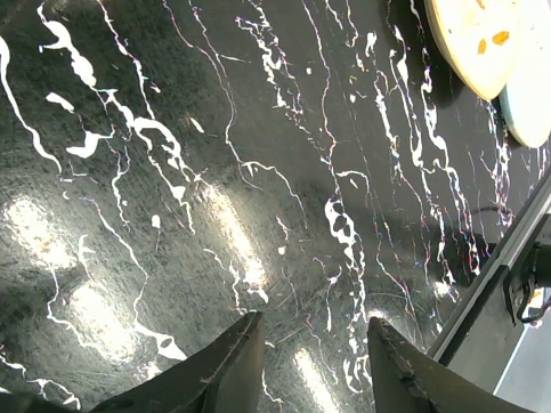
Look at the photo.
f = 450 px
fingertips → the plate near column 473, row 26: 448 millimeters
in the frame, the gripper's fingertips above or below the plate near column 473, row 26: below
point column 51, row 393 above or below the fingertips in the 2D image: below
